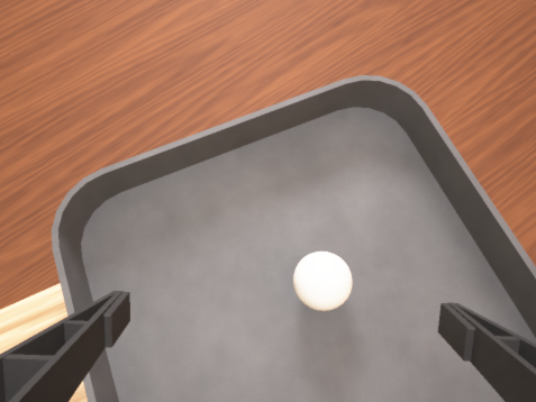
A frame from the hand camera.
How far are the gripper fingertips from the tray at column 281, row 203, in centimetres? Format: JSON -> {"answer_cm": 19.1}
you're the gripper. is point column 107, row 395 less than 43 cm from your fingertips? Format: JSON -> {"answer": true}
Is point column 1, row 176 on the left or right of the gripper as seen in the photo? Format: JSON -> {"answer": "left"}
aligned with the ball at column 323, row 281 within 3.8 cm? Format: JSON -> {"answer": false}
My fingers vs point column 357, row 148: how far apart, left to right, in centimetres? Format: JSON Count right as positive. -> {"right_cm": 7.4}
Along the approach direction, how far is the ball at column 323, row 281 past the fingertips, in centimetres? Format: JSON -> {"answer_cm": 12.2}
